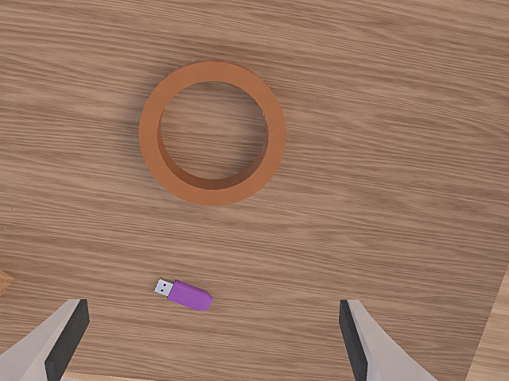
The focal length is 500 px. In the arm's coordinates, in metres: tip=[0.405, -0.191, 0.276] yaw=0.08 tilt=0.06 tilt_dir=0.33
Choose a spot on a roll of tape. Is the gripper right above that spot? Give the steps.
Roll of tape: at (202, 186)
Where the gripper would land: (216, 141)
Gap right in the picture ~ -0.010 m
Gap up in the picture ~ -0.028 m
Picture right, in the arm's axes = (cos(yaw), sin(yaw)) = (cos(0.08), sin(0.08)) = (0.997, 0.080)
Picture up, in the arm's axes = (-sin(yaw), cos(yaw)) = (-0.080, 0.997)
Move = gap right * picture right + gap up * picture up = -0.010 * (0.997, 0.080) + (-0.028) * (-0.080, 0.997) = (-0.008, -0.029) m
Target = tip + move = (0.405, -0.191) + (-0.008, -0.029) = (0.397, -0.220) m
Length of the move = sqrt((-0.008)**2 + (-0.029)**2) = 0.030 m
Lined up (within 0.02 m)? 0.030 >= 0.02, so no
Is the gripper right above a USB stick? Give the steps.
USB stick: at (184, 294)
Where the gripper would land: (216, 141)
Gap right in the picture ~ -0.028 m
Gap up in the picture ~ -0.122 m
Picture right, in the arm's axes = (cos(yaw), sin(yaw)) = (cos(0.08), sin(0.08)) = (0.997, 0.080)
Picture up, in the arm's axes = (-sin(yaw), cos(yaw)) = (-0.080, 0.997)
Move = gap right * picture right + gap up * picture up = -0.028 * (0.997, 0.080) + (-0.122) * (-0.080, 0.997) = (-0.018, -0.124) m
Target = tip + move = (0.405, -0.191) + (-0.018, -0.124) = (0.387, -0.315) m
Length of the move = sqrt((-0.018)**2 + (-0.124)**2) = 0.125 m
Lined up (within 0.02 m)? 0.125 >= 0.02, so no
